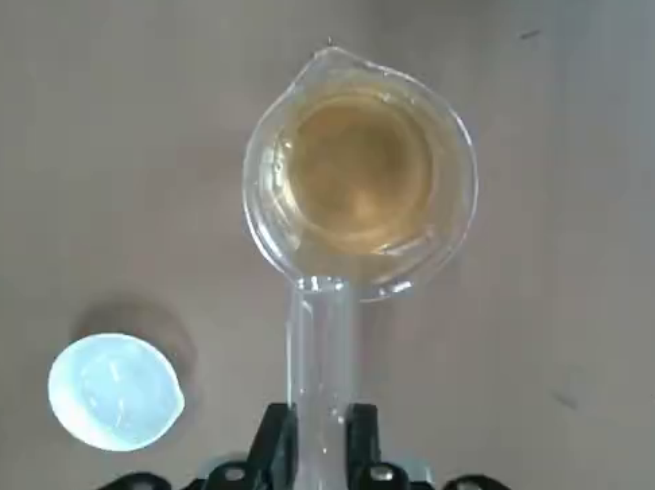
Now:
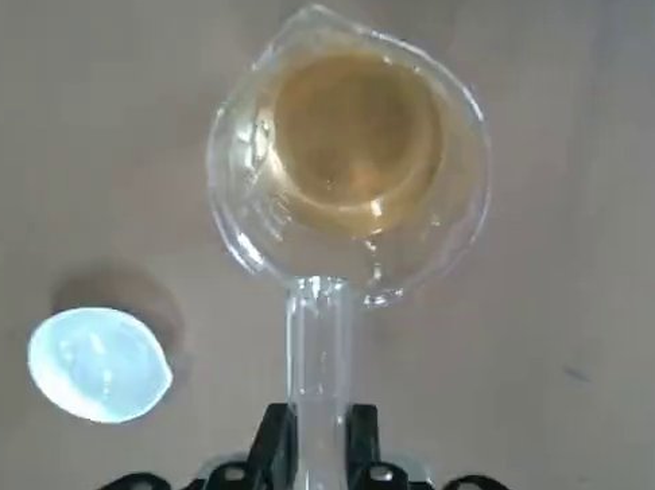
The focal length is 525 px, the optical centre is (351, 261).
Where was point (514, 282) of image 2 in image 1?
[502, 308]
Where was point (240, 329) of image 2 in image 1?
[249, 358]
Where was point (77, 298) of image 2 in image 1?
[97, 328]
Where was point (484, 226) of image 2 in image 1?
[472, 256]
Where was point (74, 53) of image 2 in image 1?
[113, 106]
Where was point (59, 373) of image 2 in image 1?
[77, 401]
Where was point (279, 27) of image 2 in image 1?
[290, 84]
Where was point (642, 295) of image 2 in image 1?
[620, 319]
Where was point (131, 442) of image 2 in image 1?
hidden
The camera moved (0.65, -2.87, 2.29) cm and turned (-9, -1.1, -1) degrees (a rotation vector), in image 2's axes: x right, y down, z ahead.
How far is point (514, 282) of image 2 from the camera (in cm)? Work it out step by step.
Same point in image 1: (502, 308)
Lens distortion: small
Corrected for the turn = (502, 308) rotated by (9, 1.1, 1) degrees = (513, 228)
Shift in y = 228 - 282 = -54 px
Pixels from centre = 228 - 261 = -33 px
Depth = (focal length * move down - pixels from centre * move ahead) / shift = (525 * (-2.87) - (-33) * 2.29) / (-54) = (-1506.75 - (-75.57)) / (-54) = -1431.18 / (-54) = 26.5 cm
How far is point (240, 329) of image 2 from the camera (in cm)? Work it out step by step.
Same point in image 1: (249, 358)
Lens distortion: small
Corrected for the turn = (249, 358) rotated by (9, 1.1, 1) degrees = (260, 273)
Shift in y = 273 - 329 = -56 px
Pixels from centre = 273 - 261 = 12 px
Depth = (focal length * move down - pixels from centre * move ahead) / shift = (525 * (-2.87) - 12 * 2.29) / (-56) = (-1506.75 - 27.48) / (-56) = -1534.23 / (-56) = 27.4 cm
